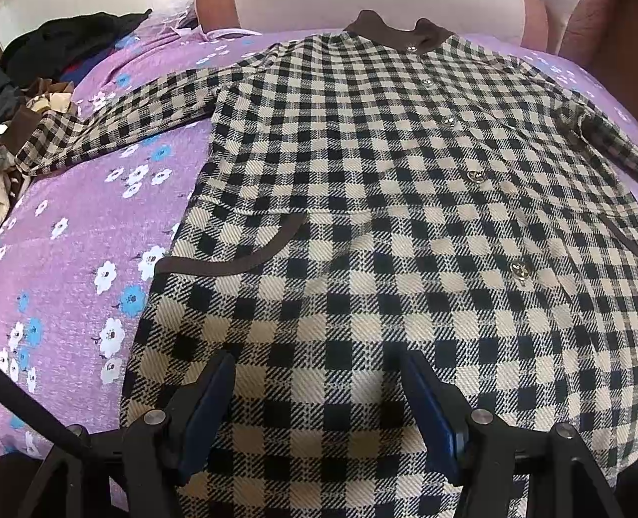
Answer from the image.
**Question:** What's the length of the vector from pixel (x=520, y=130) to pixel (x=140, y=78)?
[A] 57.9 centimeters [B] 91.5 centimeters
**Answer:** [A] 57.9 centimeters

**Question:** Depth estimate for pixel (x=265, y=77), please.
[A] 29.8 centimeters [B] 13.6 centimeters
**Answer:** [A] 29.8 centimeters

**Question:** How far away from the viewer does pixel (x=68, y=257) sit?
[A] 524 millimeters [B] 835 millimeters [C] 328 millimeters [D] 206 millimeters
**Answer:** [D] 206 millimeters

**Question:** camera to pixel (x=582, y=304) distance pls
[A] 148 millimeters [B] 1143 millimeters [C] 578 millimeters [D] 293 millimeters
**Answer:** [A] 148 millimeters

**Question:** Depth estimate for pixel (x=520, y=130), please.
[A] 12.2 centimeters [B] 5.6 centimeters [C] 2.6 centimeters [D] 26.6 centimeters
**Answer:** [D] 26.6 centimeters

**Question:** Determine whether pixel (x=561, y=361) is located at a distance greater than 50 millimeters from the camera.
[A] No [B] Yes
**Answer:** [B] Yes

